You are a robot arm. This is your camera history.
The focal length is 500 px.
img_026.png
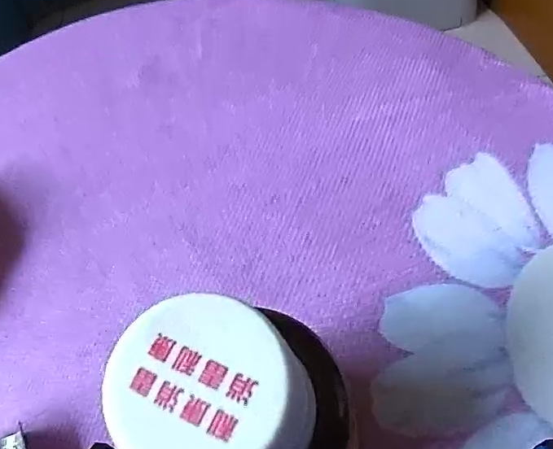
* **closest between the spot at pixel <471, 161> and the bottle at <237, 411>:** bottle at <237, 411>
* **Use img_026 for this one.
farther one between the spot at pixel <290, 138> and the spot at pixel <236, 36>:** spot at pixel <236, 36>
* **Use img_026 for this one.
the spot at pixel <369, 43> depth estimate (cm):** 19
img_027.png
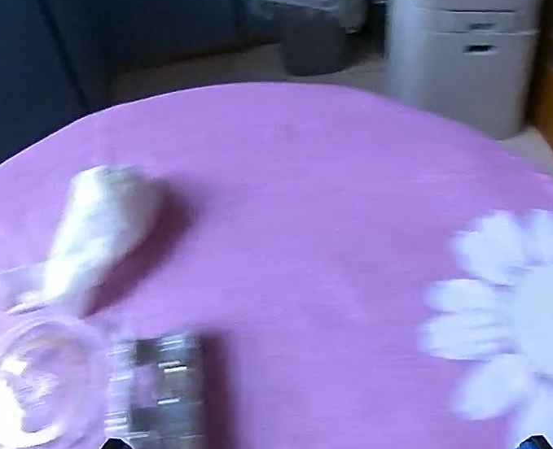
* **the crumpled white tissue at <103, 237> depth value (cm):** 25
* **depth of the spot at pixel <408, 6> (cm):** 100
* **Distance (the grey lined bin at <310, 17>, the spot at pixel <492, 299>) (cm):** 130
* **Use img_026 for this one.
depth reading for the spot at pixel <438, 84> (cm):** 18
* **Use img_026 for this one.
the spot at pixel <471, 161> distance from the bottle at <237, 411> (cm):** 13
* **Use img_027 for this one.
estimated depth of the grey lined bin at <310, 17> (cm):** 136
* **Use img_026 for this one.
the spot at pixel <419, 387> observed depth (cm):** 13
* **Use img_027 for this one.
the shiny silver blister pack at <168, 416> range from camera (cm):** 19
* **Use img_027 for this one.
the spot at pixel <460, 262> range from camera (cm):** 23
